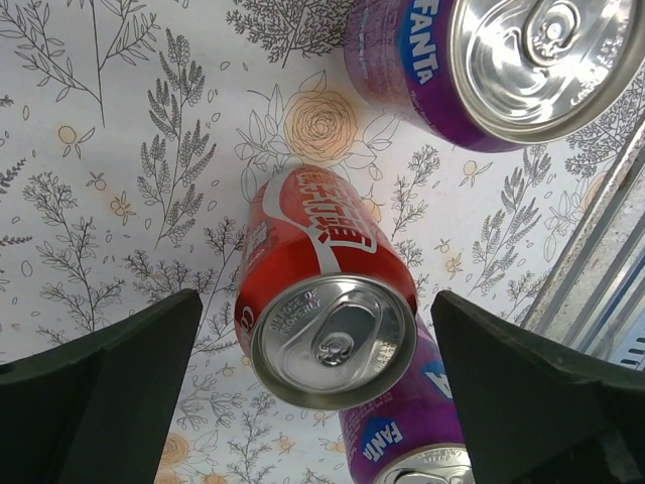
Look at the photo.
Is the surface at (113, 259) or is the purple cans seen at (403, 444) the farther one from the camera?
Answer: The surface at (113, 259)
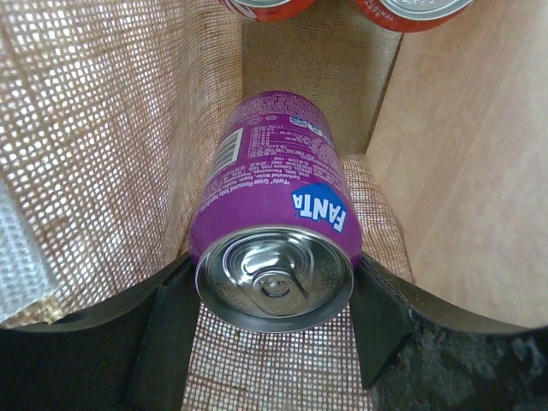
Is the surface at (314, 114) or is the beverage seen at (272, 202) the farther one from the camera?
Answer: The surface at (314, 114)
